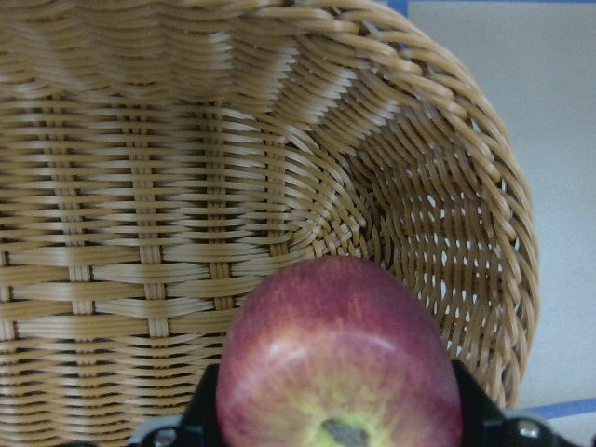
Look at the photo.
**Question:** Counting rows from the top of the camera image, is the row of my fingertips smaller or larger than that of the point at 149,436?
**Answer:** smaller

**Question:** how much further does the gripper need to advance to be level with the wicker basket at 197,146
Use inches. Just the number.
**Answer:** 1.7

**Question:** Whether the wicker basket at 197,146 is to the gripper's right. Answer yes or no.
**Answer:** no

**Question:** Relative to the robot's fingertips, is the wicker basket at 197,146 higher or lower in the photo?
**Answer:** higher

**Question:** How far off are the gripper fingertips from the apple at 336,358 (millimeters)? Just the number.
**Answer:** 31

